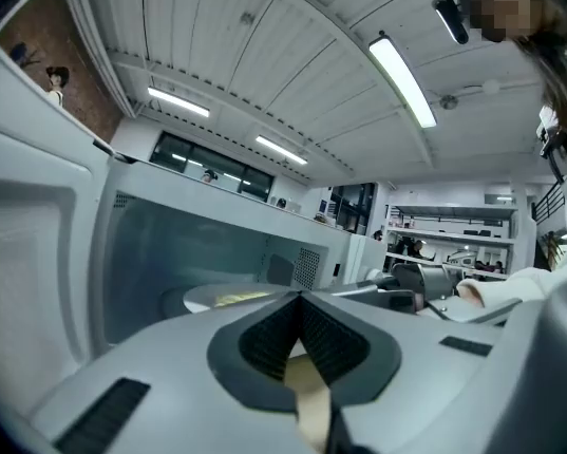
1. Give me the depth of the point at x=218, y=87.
Around 223.2 centimetres.
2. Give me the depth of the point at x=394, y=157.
Around 291.1 centimetres.
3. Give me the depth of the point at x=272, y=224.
Around 20.1 centimetres.
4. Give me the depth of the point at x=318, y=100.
Around 215.0 centimetres.
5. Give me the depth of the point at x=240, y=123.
Around 325.6 centimetres.
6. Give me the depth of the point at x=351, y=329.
Around 6.2 centimetres.
